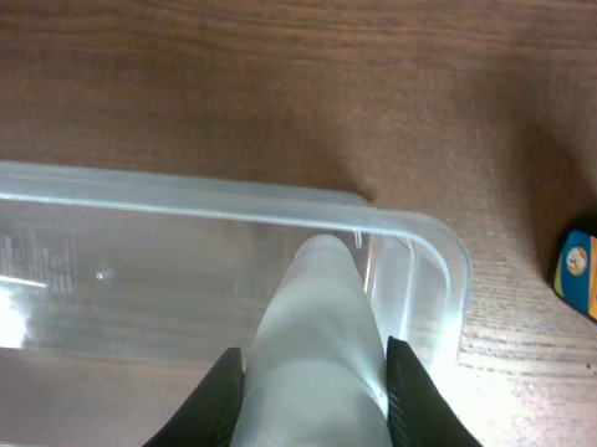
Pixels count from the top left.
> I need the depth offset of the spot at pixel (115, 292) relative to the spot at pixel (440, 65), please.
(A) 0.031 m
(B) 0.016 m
(A) 0.031 m
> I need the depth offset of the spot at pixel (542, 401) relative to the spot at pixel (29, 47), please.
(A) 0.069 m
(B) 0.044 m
(B) 0.044 m
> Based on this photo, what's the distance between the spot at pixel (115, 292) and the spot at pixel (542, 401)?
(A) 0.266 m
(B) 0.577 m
(A) 0.266 m
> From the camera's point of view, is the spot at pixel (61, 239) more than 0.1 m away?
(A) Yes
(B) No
(A) Yes
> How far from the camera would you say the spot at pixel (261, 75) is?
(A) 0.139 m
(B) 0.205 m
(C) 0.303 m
(B) 0.205 m
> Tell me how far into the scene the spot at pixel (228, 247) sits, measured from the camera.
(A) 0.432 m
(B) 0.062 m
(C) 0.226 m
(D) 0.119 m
(C) 0.226 m
